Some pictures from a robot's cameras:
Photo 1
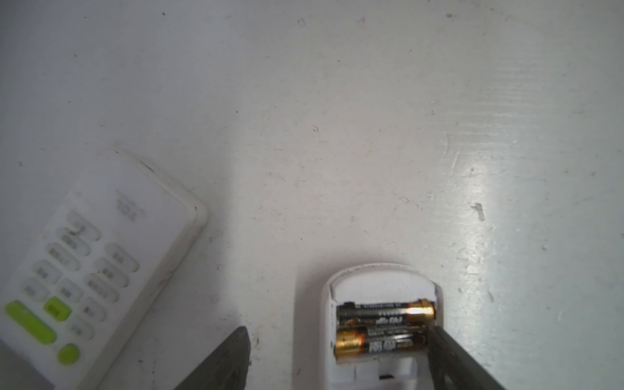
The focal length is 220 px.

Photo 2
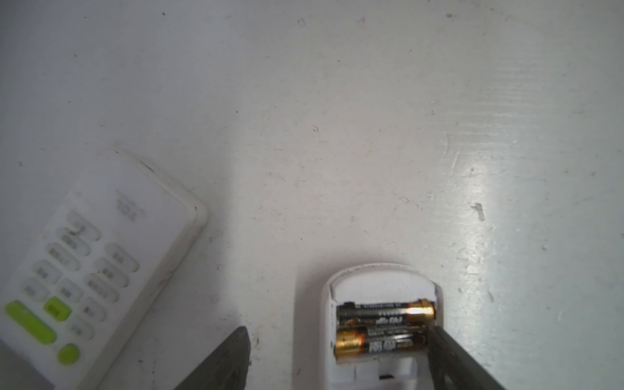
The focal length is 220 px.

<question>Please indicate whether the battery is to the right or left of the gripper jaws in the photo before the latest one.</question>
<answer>right</answer>
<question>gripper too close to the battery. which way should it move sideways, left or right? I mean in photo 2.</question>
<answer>left</answer>
